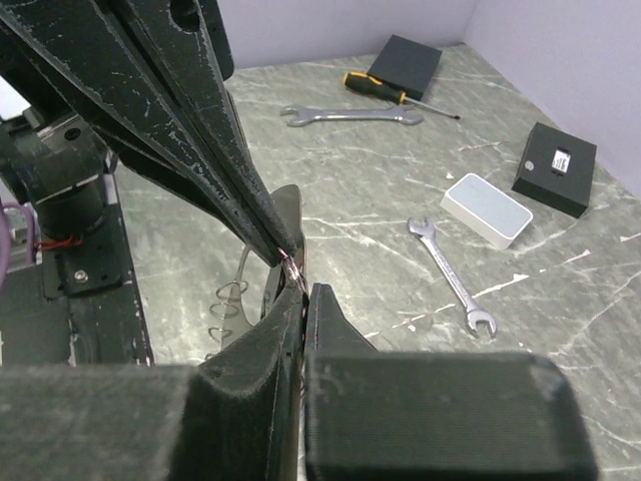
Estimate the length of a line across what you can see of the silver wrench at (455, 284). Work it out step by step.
Physical size ≈ 15.3 cm
Endpoints: (414, 219), (480, 323)
Size in the image = √((480 − 414)² + (323 − 219)²) = 123 px
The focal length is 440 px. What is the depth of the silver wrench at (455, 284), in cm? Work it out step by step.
Distance from the camera = focal length × physical size ÷ size in the image = 440 × 15.3 ÷ 123 = 54.7 cm
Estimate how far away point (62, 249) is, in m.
0.454
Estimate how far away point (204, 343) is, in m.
0.423
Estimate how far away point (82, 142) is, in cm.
38.8
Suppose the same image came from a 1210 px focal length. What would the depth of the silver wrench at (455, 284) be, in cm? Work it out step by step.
Distance from the camera = focal length × physical size ÷ size in the image = 1210 × 15.3 ÷ 123 = 150.5 cm
